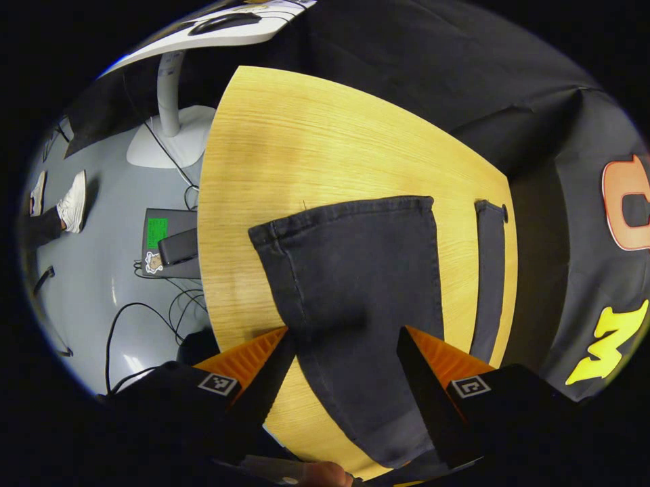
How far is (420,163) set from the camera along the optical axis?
0.231 m

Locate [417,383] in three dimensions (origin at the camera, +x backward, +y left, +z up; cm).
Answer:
(-8.7, -4.7, -8.8)

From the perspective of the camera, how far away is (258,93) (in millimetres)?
137

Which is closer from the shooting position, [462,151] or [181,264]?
[462,151]

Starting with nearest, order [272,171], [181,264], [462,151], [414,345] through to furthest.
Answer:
[414,345] → [272,171] → [462,151] → [181,264]

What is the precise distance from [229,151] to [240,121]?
0.105 feet

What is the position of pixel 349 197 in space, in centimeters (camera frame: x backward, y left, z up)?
(-17.6, -1.9, 4.4)

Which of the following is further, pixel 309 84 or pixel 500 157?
pixel 500 157

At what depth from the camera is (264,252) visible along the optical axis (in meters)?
0.140

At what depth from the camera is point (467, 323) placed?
0.279m

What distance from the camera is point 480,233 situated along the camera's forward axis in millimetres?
302

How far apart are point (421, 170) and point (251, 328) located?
25.6 centimetres

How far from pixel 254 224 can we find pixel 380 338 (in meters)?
0.155

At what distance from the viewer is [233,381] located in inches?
2.58

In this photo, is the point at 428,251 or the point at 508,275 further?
the point at 508,275

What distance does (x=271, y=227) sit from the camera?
0.141m

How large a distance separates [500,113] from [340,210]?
706 millimetres

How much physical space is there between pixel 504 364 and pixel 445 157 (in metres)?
0.842

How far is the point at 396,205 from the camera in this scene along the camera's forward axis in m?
0.197

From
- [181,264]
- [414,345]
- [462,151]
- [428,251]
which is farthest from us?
[181,264]

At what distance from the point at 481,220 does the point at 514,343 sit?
0.599m

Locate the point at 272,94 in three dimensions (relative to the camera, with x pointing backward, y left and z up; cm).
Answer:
(-14.3, 5.2, 14.7)

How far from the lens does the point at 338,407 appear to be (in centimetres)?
15.4
